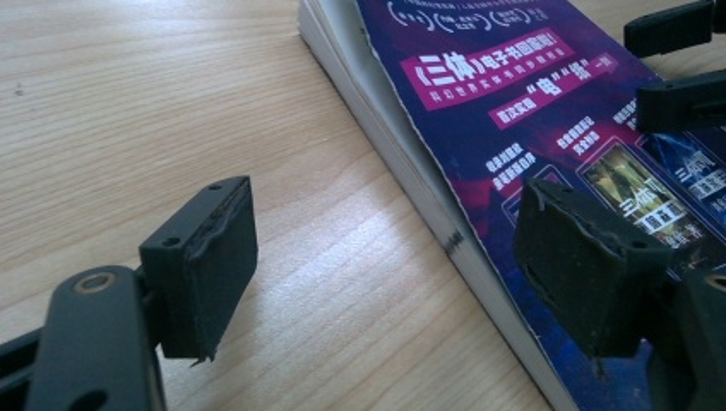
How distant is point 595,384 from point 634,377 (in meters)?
0.012

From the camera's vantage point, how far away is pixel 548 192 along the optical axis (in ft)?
0.296

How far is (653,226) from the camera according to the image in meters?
0.147

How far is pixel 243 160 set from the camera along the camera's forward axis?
137mm

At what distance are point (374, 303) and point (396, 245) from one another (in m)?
0.023

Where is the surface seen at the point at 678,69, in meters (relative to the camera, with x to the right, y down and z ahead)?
(0.204, -0.088, 0.238)

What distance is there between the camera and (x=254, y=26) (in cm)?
17.7

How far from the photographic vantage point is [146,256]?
0.220 ft

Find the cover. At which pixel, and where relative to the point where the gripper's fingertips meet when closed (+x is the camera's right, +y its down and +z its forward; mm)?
(529, 110), offset (72, -39, 62)

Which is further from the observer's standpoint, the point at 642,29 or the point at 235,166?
the point at 642,29

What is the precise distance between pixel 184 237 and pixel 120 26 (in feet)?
0.465

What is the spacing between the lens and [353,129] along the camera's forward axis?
15.6 cm

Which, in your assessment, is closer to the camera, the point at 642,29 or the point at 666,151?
the point at 666,151

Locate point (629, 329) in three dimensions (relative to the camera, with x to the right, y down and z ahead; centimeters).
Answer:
(5.1, 2.4, 7.1)

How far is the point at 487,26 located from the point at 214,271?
0.630 ft

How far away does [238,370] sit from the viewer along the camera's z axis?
10.2 cm

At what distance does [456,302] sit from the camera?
0.410 ft

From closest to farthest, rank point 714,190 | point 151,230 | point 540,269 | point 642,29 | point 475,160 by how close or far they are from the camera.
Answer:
point 540,269 < point 151,230 < point 475,160 < point 714,190 < point 642,29
